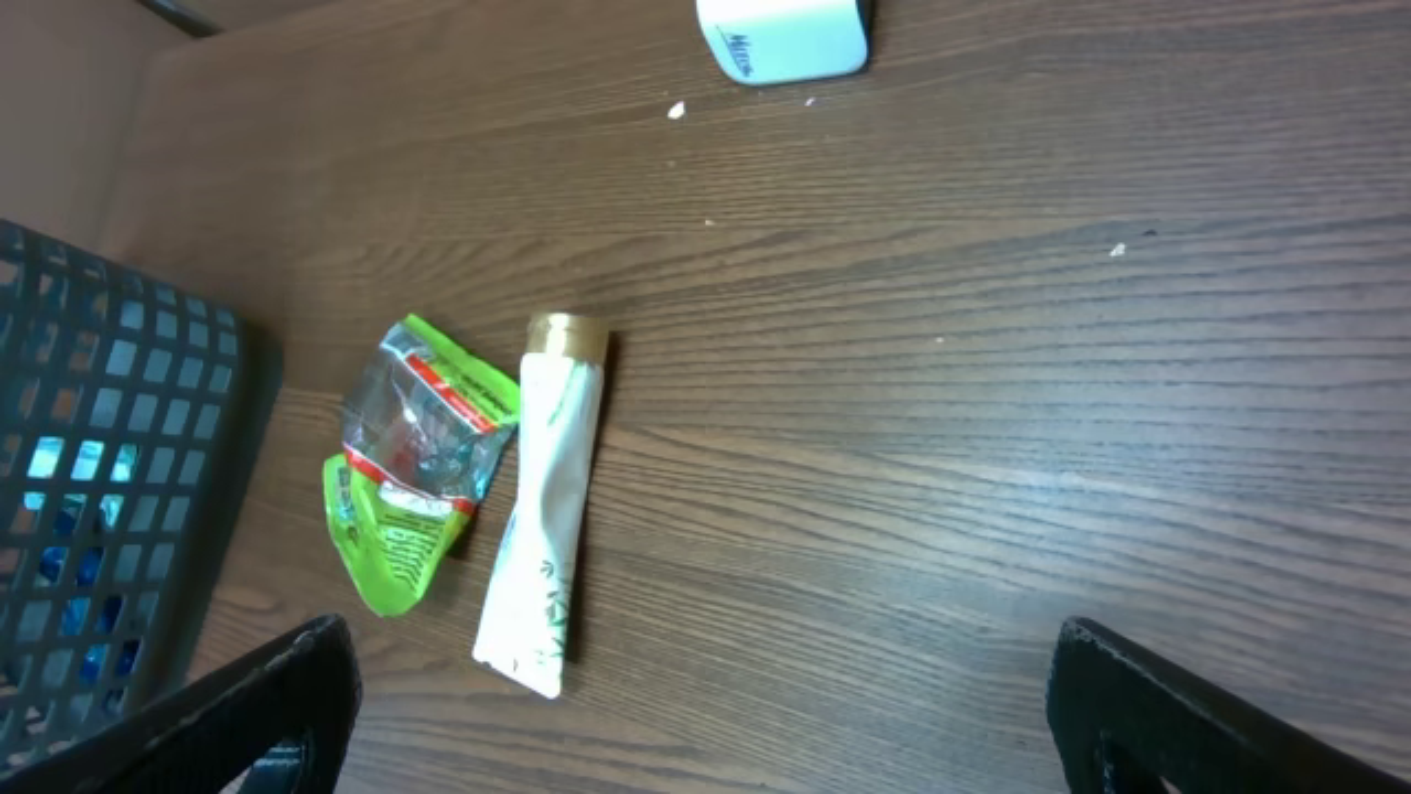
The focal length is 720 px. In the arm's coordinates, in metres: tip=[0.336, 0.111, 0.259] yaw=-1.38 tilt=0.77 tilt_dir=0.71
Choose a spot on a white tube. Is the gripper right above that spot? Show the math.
White tube: pixel (521, 638)
Going straight down, the gripper lands at: (950, 584)
Offset right in the image ≈ -0.231 m
Offset up in the image ≈ -0.034 m
Image right, in the arm's axes = (cos(yaw), sin(yaw)) = (cos(-1.38), sin(-1.38)) = (0.190, -0.982)
Image up, in the arm's axes = (-sin(yaw), cos(yaw)) = (0.982, 0.190)
Move = offset right × image right + offset up × image up = -0.231 × (0.190, -0.982) + (-0.034) × (0.982, 0.190) = (-0.077, 0.220) m
Goal = tip + move = (0.336, 0.111) + (-0.077, 0.220) = (0.259, 0.331) m
Distance to move = √((-0.077)² + 0.220²) = 0.233 m
Lined up (within 0.02 m)? 0.233 ≥ 0.02, so no
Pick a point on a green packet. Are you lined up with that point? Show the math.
Green packet: pixel (433, 400)
Going straight down, the gripper lands at: (950, 584)
Offset right in the image ≈ -0.309 m
Offset up in the image ≈ 0.110 m
Image right, in the arm's axes = (cos(yaw), sin(yaw)) = (cos(-1.38), sin(-1.38)) = (0.190, -0.982)
Image up, in the arm's axes = (-sin(yaw), cos(yaw)) = (0.982, 0.190)
Move = offset right × image right + offset up × image up = -0.309 × (0.190, -0.982) + 0.110 × (0.982, 0.190) = (0.049, 0.324) m
Goal = tip + move = (0.336, 0.111) + (0.049, 0.324) = (0.385, 0.435) m
Distance to move = √(0.049² + 0.324²) = 0.328 m
Lined up (within 0.02 m)? 0.328 ≥ 0.02, so no
